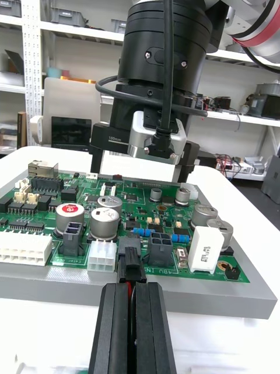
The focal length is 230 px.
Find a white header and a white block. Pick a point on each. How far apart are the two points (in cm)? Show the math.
White header: pixel (103, 256), depth ≈ 12.3 cm
White block: pixel (203, 248), depth ≈ 12.8 cm
Difference across the image ≈ 5.6 cm
Depth difference = 12.8 - 12.3 = 0.5 cm
Total distance = √(difference across the image² + depth difference²) = √(5.6² + 0.5²) = 5.6 cm
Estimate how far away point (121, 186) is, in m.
0.247
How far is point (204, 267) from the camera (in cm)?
13.2
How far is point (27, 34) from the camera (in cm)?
199.1
